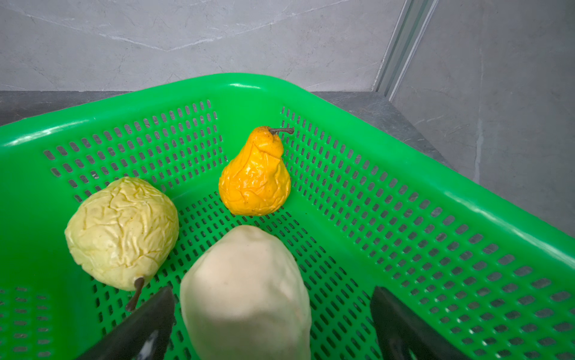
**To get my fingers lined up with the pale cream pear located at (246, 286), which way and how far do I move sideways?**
1.6 cm to the left

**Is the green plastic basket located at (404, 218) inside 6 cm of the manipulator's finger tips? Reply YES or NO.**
NO

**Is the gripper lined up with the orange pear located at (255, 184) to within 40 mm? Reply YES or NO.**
YES

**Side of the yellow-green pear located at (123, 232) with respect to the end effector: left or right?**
left

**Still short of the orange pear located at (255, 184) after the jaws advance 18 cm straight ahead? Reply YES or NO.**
NO

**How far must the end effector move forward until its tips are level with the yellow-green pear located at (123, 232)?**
3.6 cm

